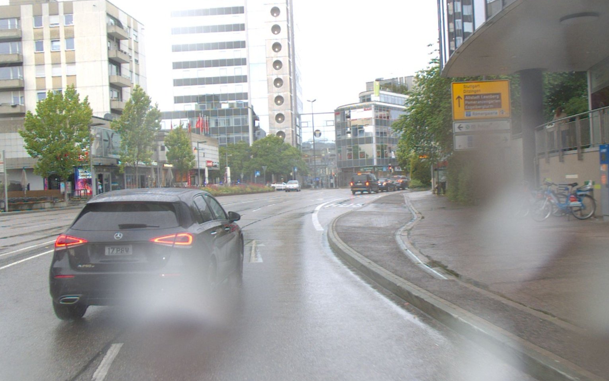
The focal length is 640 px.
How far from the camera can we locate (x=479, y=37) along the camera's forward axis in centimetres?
1783

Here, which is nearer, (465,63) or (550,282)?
(550,282)

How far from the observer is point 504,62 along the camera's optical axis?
2206 cm

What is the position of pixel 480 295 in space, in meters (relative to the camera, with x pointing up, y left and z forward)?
(-1.19, -2.11, 7.64)

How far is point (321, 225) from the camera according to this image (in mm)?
21670

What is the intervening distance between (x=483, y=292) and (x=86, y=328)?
180 inches

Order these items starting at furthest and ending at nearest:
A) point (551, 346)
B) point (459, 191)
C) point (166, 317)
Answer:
point (459, 191)
point (166, 317)
point (551, 346)

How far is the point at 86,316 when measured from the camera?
6.41 meters

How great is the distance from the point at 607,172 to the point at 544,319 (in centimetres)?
1138

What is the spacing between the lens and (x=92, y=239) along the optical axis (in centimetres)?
644

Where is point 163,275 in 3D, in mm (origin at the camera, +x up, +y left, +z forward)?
(-802, 1392, 6407)

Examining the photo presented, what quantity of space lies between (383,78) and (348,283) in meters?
19.6

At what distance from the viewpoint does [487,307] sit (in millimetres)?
6888

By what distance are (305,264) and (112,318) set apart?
226 inches

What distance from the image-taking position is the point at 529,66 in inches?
912

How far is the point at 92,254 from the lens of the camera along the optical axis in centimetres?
642

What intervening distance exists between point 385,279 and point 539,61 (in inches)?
615

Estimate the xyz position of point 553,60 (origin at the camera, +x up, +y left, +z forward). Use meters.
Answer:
(4.29, -8.66, 22.08)

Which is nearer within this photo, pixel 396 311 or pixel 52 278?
pixel 52 278

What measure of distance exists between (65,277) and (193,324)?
4.35 ft

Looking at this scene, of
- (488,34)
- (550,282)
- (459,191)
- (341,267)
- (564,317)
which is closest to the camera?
(564,317)

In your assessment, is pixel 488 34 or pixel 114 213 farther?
pixel 488 34

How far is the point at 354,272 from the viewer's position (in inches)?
409
